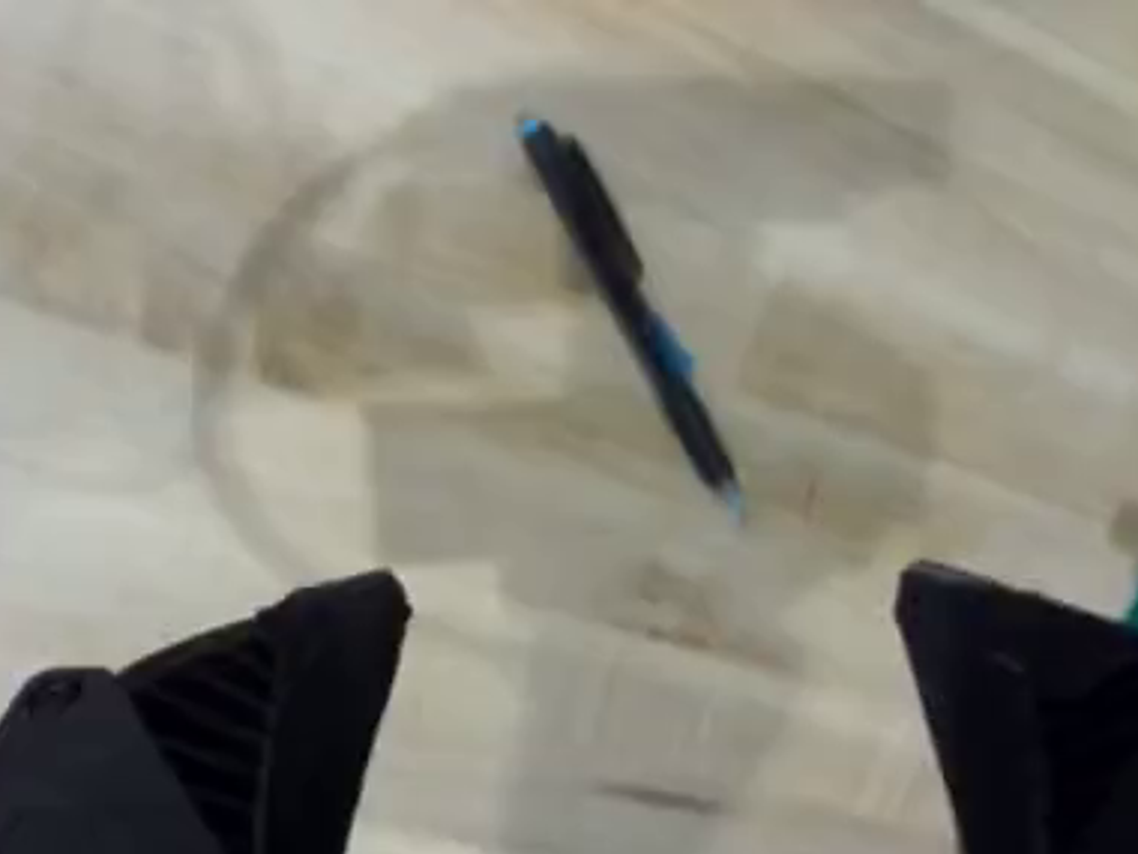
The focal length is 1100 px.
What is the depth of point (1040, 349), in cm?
39.4
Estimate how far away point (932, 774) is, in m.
0.432
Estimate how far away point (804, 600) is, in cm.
39.9
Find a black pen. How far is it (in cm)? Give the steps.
Pixel: (576, 190)
Opposite edges: (538, 119), (745, 511)
Size in pixels = sqrt((745 - 538)^2 + (511 - 119)^2) = 443 px
Actual size ≈ 14.5 cm
Distance = focal length * actual size / size in pixels = 1100 * 14.5 / 443 = 36.0 cm
